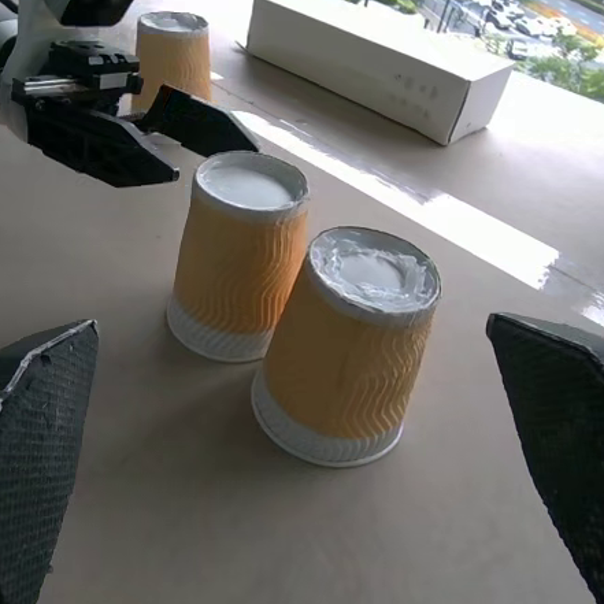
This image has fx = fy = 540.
The white box at (382, 67), length end to end, in cm? Number only. Answer: 27.9
What's the distance to the white box at (382, 67) from the camera position, in cm? Number only. Answer: 51.3
